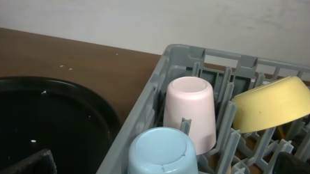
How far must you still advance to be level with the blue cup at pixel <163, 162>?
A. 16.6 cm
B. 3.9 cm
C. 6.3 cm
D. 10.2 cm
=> C.
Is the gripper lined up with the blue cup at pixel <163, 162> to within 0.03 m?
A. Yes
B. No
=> B.
